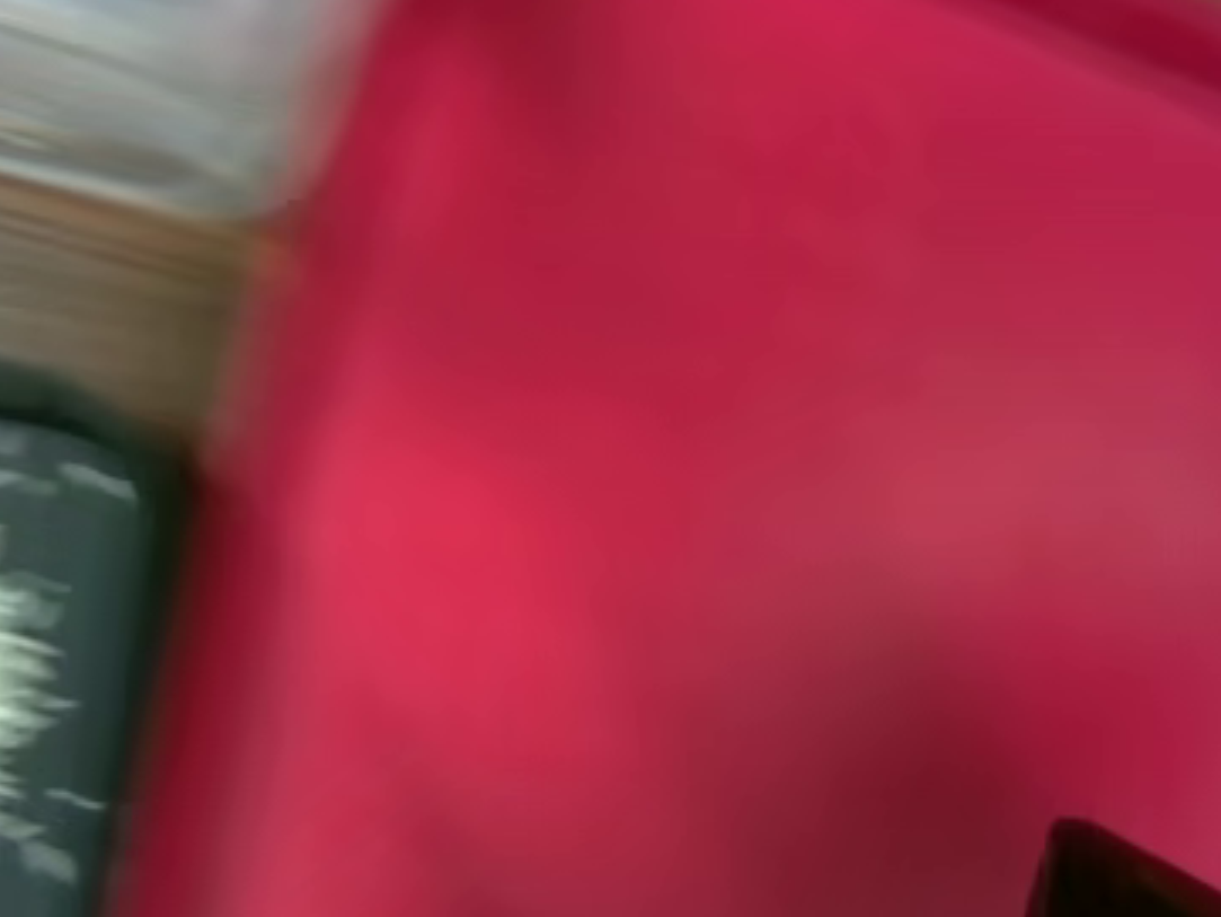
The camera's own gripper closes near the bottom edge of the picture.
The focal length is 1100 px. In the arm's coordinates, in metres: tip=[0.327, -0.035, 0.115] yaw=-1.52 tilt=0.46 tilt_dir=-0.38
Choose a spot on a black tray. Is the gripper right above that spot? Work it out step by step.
Black tray: pixel (93, 529)
Going straight down, the gripper lands at: (371, 632)
Offset right in the picture ≈ -0.052 m
Offset up in the picture ≈ 0.021 m
Picture right, in the arm's axes = (cos(yaw), sin(yaw)) = (cos(-1.52), sin(-1.52)) = (0.051, -0.999)
Picture up, in the arm's axes = (-sin(yaw), cos(yaw)) = (0.999, 0.051)
Move = offset right × picture right + offset up × picture up = -0.052 × (0.051, -0.999) + 0.021 × (0.999, 0.051) = (0.018, 0.053) m
Goal = tip + move = (0.327, -0.035) + (0.018, 0.053) = (0.345, 0.018) m
Distance to move = √(0.018² + 0.053²) = 0.056 m
Lined up (within 0.02 m)? 0.056 ≥ 0.02, so no
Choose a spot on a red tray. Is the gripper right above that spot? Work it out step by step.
Red tray: pixel (904, 448)
Going straight down, the gripper lands at: (371, 632)
Offset right in the picture ≈ 0.117 m
Offset up in the picture ≈ 0.038 m
Picture right, in the arm's axes = (cos(yaw), sin(yaw)) = (cos(-1.52), sin(-1.52)) = (0.051, -0.999)
Picture up, in the arm's axes = (-sin(yaw), cos(yaw)) = (0.999, 0.051)
Move = offset right × picture right + offset up × picture up = 0.117 × (0.051, -0.999) + 0.038 × (0.999, 0.051) = (0.044, -0.115) m
Goal = tip + move = (0.327, -0.035) + (0.044, -0.115) = (0.371, -0.150) m
Distance to move = √(0.044² + (-0.115)²) = 0.123 m
Lined up (within 0.02 m)? 0.123 ≥ 0.02, so no
